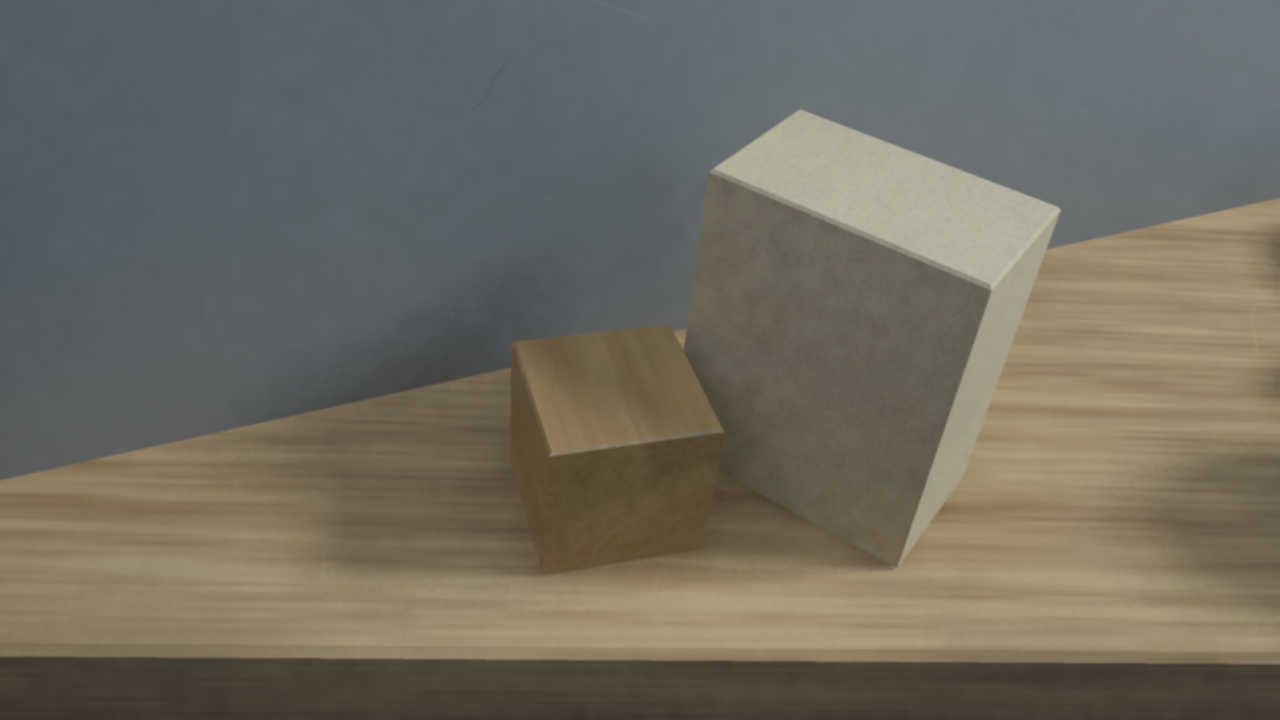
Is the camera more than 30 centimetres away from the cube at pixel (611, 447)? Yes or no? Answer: no
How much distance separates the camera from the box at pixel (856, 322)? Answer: 25.8 centimetres
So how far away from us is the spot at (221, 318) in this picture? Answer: 28.5 centimetres
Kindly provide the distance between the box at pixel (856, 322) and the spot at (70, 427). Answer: 19.3 centimetres
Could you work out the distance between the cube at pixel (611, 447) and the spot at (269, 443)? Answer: 10.3 centimetres
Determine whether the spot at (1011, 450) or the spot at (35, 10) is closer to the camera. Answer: the spot at (35, 10)
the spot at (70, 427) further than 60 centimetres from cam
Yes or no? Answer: no
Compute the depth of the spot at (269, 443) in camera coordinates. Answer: 30.4 centimetres
